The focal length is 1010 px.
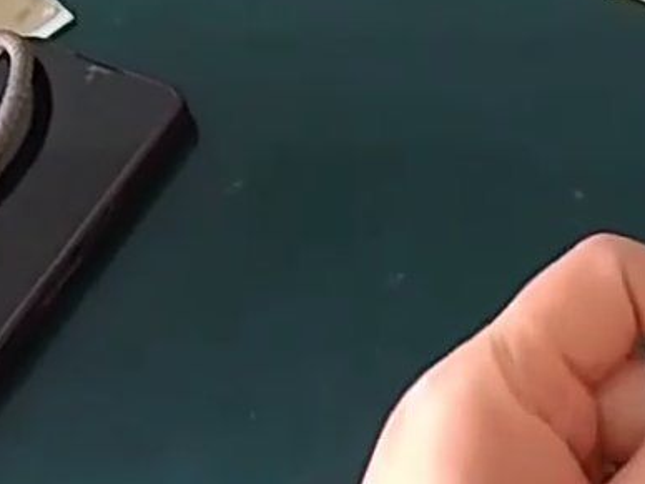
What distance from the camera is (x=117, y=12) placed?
409 mm

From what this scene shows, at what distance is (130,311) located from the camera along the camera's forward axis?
0.341 m

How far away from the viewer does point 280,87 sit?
0.376 meters

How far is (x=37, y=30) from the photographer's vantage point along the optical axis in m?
0.400

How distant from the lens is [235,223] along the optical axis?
355 millimetres

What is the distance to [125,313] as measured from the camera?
341mm

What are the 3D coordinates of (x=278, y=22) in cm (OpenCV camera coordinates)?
(-1.7, -8.5, 39.3)

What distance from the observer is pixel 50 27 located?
0.403 m

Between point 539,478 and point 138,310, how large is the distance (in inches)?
7.31

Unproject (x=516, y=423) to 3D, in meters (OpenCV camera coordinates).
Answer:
(0.035, 0.032, 0.183)

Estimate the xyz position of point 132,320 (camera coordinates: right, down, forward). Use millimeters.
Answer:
(-59, 23, 339)

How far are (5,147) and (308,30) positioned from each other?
114 mm

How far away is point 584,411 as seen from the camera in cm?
19.2

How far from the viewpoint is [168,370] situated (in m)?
0.331
